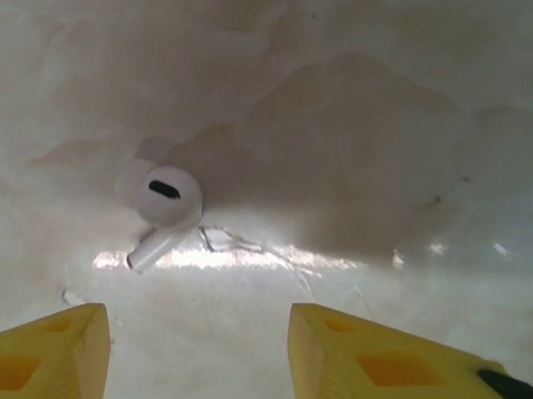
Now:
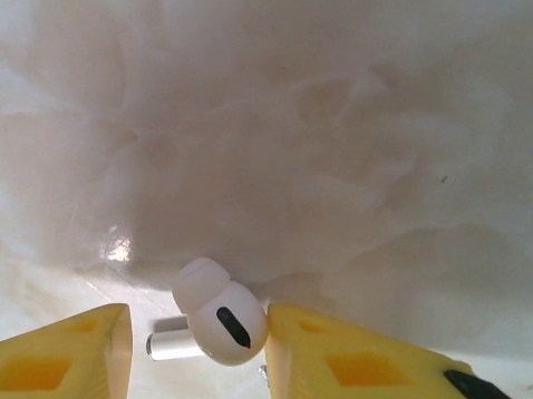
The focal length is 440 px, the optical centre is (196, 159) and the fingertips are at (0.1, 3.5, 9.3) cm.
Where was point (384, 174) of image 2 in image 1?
[264, 19]
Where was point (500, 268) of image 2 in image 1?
[378, 91]
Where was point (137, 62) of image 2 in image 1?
out of view
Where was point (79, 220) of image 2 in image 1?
[29, 112]
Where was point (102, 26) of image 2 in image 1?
out of view
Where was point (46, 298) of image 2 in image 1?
[12, 193]
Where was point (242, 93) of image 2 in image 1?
out of view
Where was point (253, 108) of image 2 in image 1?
out of view
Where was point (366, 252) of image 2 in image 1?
[265, 97]
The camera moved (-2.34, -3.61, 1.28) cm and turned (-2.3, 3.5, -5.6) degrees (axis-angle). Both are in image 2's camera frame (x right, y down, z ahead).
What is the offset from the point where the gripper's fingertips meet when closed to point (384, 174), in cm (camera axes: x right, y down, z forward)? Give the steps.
In image 1: (264, 19)
Lens distortion: small
With the camera's turn undone = (264, 19) rotated by (2.3, -3.5, 5.6) degrees = (252, 7)
Shift in y = 7 - 174 = -167 px
Pixels from centre = 7 - 159 = -152 px
Depth = (focal length * move down - pixels from centre * move ahead) / shift = (440 * (-3.61) - (-152) * 1.28) / (-167) = (-1588.4 - (-194.56)) / (-167) = -1393.84 / (-167) = 8.3 cm
Right of the camera = (x - centre x) * depth / focal length = (384 - 196) * 8.3 / 440 = 3.5 cm
Down from the camera = (y - centre y) * depth / focal length = (174 - 159) * 8.3 / 440 = 0.3 cm
From the fingertips = (right, down, depth) - fingertips = (3.5, 0.3, 8.3) - (0.1, 3.5, 9.3) = (3.4, -3.2, -1.0) cm
Would closing now pinch that exact spot? no
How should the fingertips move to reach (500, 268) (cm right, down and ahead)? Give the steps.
In image 1: (378, 91)
Lens distortion: small
With the camera's turn undone = (378, 91) rotated by (2.3, -3.5, 5.6) degrees = (355, 91)
Shift in y = 91 - 268 = -177 px
Pixels from centre = 91 - 159 = -68 px
Depth = (focal length * move down - pixels from centre * move ahead) / shift = (440 * (-3.61) - (-68) * 1.28) / (-177) = (-1588.4 - (-87.04)) / (-177) = -1501.36 / (-177) = 8.5 cm
Right of the camera = (x - centre x) * depth / focal length = (500 - 196) * 8.5 / 440 = 5.9 cm
Down from the camera = (y - centre y) * depth / focal length = (268 - 159) * 8.5 / 440 = 2.1 cm
From the fingertips = (right, down, depth) - fingertips = (5.9, 2.1, 8.5) - (0.1, 3.5, 9.3) = (5.8, -1.4, -0.8) cm
Would closing now pinch that exact spot? no
